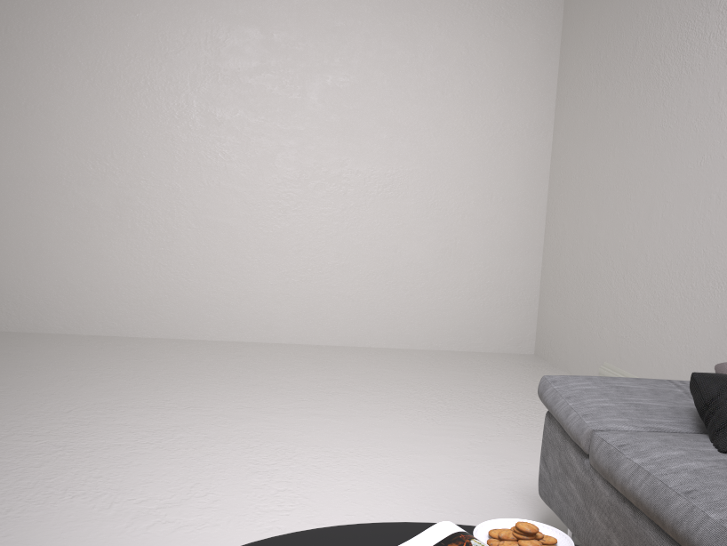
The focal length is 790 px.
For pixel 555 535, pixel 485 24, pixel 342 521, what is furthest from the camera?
pixel 485 24

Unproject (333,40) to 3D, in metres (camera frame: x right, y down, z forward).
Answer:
(-0.21, -1.64, 5.54)

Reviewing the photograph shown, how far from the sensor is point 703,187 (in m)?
3.71

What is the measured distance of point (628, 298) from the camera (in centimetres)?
442

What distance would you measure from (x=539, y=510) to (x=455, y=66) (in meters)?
3.74

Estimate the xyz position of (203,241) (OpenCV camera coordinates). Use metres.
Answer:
(-1.11, -0.22, 5.55)

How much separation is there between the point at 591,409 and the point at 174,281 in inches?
152

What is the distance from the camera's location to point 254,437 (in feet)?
11.1

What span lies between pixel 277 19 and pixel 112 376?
2694 mm

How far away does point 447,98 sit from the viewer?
223 inches

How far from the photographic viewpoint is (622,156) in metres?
4.60

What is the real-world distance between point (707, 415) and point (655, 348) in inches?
83.8

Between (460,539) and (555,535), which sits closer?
(460,539)

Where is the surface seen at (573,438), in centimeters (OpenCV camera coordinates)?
(60, 47, 221)

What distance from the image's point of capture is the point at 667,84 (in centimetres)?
412

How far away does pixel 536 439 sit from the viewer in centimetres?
361

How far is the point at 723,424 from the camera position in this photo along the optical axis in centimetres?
196

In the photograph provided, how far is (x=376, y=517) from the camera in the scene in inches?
102

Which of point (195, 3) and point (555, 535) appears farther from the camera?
point (195, 3)

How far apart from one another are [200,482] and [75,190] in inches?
127

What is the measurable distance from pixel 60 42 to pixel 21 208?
44.8 inches

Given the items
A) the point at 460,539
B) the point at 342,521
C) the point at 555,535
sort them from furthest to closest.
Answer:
the point at 342,521, the point at 555,535, the point at 460,539

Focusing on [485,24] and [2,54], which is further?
[485,24]
